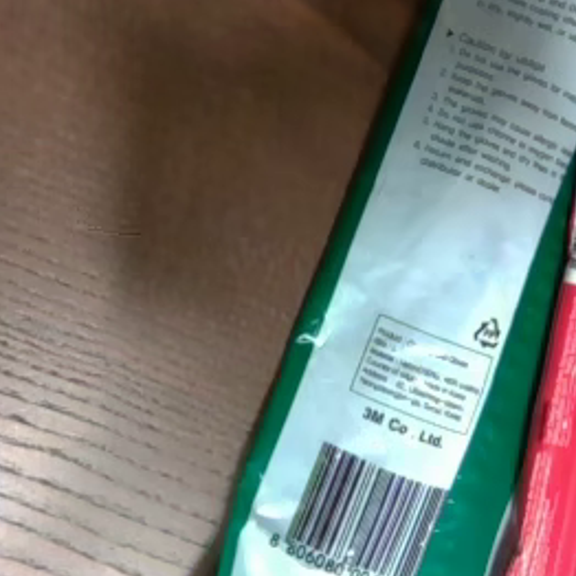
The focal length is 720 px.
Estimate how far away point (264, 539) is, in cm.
19.2
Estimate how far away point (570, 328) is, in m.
0.19
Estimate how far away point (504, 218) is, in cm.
19.3
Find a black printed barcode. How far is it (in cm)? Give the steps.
Location: (366, 515)
Endpoints: (305, 492), (427, 541)
Size in the image = sqrt((427 - 305)^2 + (541 - 492)^2) = 131 px
Actual size: about 3.6 cm
Depth = focal length * actual size / size in the image = 720 * 3.6 / 131 = 19.8 cm
